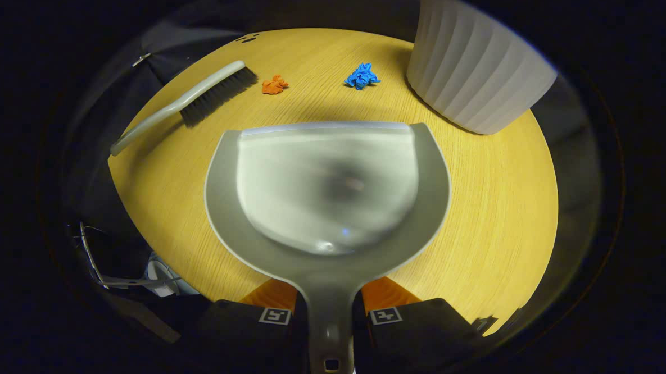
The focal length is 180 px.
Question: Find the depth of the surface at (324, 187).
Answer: approx. 16 cm

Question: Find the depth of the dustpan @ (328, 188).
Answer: approx. 16 cm

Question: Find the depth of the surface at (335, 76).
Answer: approx. 22 cm

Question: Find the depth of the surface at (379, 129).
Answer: approx. 16 cm

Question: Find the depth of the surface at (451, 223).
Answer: approx. 15 cm

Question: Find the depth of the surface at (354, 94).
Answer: approx. 21 cm

